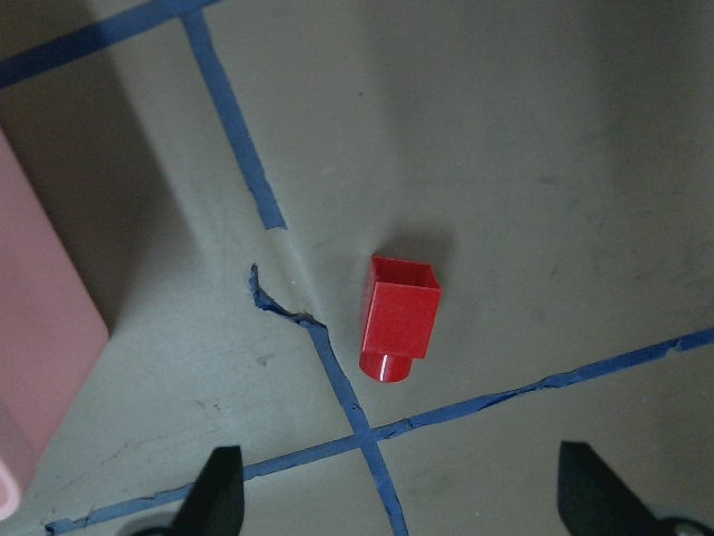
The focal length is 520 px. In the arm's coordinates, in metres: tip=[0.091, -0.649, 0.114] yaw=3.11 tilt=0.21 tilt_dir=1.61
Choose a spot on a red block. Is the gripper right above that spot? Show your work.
Red block: pixel (403, 287)
Going straight down, the gripper lands at: (382, 337)
Gap right in the picture: about 0.009 m
Gap up in the picture: about 0.024 m
Picture right, in the arm's axes = (cos(yaw), sin(yaw)) = (cos(3.11), sin(3.11)) = (-1.000, 0.032)
Picture up, in the arm's axes = (-sin(yaw), cos(yaw)) = (-0.032, -1.000)
Move = gap right * picture right + gap up * picture up = 0.009 * (-1.000, 0.032) + 0.024 * (-0.032, -1.000) = (-0.010, -0.024) m
Goal = tip + move = (0.091, -0.649) + (-0.010, -0.024) = (0.081, -0.673) m
Distance to move = sqrt((-0.010)^2 + (-0.024)^2) = 0.026 m
Lined up (within 0.02 m)? 0.026 >= 0.02, so no
